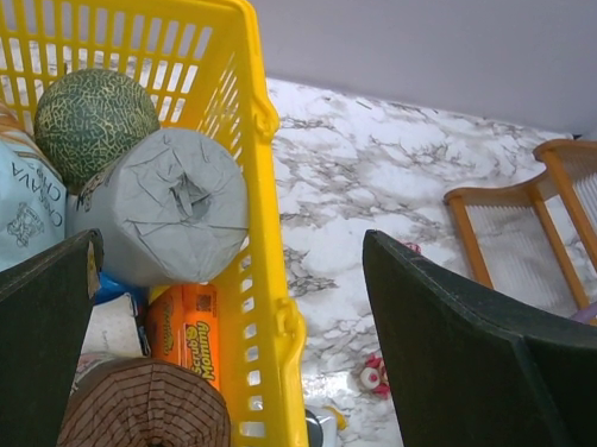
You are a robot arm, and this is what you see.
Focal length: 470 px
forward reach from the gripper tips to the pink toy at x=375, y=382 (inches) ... 3.2
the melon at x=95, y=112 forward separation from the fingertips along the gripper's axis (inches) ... 8.7
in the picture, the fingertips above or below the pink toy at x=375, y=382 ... above
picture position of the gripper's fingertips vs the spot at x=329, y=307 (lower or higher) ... higher
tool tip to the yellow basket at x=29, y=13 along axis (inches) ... 12.2
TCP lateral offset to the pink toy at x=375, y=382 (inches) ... right 5.8
